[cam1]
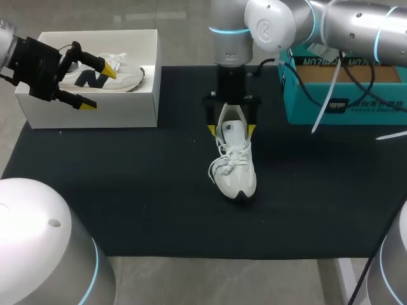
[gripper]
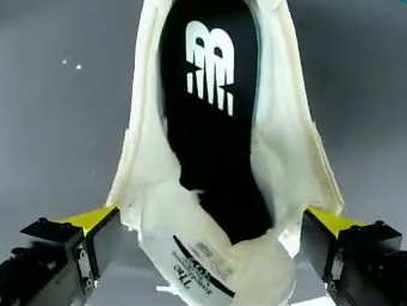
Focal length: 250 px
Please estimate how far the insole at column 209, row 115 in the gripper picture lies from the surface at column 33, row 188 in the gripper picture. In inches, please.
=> 8 in
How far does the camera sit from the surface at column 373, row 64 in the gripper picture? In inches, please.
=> 7 in
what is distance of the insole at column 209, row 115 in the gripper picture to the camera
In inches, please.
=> 6 in
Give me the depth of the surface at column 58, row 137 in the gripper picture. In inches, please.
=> 8 in
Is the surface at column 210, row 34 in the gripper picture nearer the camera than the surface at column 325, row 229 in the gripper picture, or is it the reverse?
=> the surface at column 325, row 229 in the gripper picture
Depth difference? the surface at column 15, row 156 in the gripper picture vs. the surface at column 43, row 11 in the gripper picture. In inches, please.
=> 2 in
